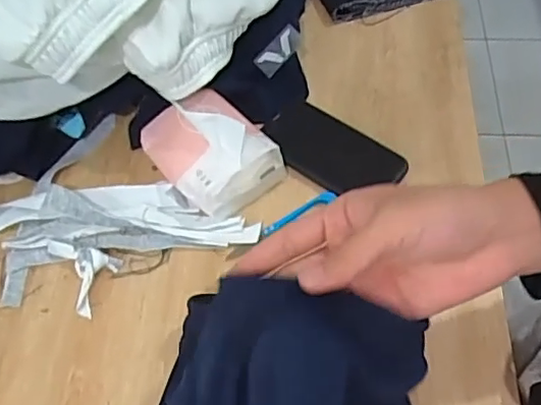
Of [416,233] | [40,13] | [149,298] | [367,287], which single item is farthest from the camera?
[149,298]

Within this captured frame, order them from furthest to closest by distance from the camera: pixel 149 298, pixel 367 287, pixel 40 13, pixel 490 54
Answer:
pixel 490 54 → pixel 149 298 → pixel 40 13 → pixel 367 287

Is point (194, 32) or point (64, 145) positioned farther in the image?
point (64, 145)

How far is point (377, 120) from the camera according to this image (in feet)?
2.035

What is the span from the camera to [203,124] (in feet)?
1.788

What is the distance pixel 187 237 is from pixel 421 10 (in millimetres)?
425

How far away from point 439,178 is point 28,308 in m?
0.411

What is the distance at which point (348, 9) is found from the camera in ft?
2.346

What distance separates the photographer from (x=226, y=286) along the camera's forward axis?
38.6 centimetres

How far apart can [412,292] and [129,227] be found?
0.309 metres

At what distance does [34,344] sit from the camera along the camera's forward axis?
516 millimetres

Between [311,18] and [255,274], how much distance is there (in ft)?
1.485

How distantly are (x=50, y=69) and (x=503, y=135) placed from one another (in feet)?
4.724

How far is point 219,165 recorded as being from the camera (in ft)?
1.803

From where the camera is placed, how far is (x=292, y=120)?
623mm

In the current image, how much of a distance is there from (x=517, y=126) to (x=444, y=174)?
4.259 feet

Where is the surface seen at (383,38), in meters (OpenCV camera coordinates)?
(0.140, -0.203, 0.709)

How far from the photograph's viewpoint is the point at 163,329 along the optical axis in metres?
0.509

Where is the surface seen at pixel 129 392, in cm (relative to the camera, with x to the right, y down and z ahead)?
(-11.6, 15.7, 48.1)

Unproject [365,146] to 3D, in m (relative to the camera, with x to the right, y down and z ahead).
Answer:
(0.100, -0.059, 0.604)

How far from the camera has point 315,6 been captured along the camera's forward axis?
742mm

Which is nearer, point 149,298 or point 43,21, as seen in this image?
point 43,21

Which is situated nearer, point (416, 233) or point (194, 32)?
point (416, 233)
